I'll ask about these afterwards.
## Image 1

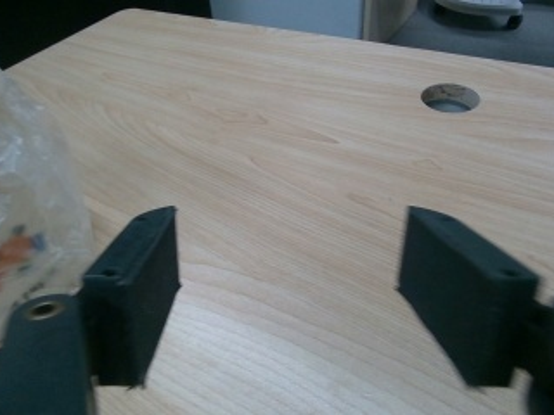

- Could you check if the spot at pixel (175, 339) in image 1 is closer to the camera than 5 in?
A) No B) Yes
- A
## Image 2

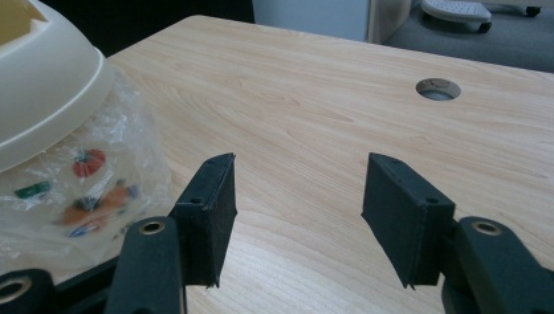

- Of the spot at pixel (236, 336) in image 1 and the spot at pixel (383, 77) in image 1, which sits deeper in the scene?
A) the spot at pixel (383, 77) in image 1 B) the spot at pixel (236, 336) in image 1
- A
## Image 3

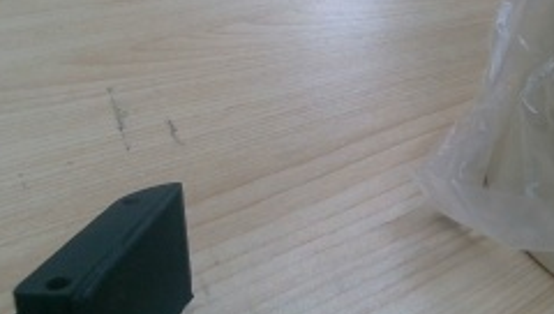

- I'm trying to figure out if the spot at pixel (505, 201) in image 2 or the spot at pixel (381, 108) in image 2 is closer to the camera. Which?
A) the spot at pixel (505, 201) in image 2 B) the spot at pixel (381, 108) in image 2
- A
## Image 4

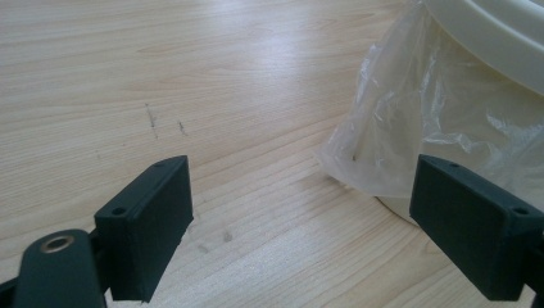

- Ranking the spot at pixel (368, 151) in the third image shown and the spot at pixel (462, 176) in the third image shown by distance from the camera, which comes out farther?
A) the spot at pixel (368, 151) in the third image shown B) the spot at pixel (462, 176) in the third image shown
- A
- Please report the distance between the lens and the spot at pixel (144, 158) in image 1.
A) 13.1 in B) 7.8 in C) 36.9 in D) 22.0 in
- A
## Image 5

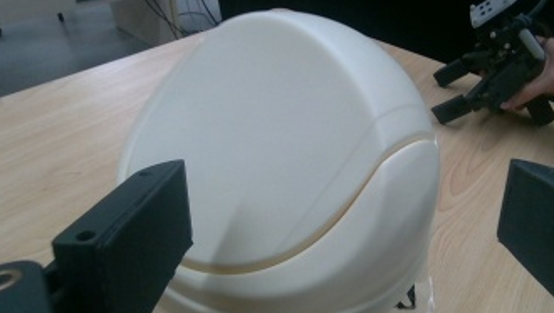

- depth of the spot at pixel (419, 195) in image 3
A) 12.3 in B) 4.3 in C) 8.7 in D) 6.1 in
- C
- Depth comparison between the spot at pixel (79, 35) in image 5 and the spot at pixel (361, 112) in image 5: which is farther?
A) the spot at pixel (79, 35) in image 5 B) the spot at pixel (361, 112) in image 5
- A
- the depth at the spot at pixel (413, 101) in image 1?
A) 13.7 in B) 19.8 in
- A
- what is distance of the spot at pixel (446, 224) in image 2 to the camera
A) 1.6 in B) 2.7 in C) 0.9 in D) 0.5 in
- B
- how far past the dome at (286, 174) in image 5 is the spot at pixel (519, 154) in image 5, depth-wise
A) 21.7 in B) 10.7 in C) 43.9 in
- B
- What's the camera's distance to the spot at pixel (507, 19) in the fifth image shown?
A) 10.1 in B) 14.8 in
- B
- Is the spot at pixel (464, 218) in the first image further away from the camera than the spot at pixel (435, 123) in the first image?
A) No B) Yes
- A
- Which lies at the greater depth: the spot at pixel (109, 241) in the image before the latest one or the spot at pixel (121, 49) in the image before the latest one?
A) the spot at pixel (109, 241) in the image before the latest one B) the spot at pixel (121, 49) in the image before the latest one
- B
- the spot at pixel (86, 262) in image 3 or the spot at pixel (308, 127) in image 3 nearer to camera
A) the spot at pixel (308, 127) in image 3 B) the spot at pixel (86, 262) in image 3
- B
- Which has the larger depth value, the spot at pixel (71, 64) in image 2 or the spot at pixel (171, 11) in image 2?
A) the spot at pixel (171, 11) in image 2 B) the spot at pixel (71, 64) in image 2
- A
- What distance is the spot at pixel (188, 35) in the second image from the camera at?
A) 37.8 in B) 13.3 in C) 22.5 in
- C
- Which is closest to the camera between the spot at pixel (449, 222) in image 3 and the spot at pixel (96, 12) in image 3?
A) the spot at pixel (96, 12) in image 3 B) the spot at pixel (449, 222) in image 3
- B
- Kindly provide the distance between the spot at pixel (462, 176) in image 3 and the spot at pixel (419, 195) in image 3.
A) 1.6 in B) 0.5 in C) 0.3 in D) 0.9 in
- D
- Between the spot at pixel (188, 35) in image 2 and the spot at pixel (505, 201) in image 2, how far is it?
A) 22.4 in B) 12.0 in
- A
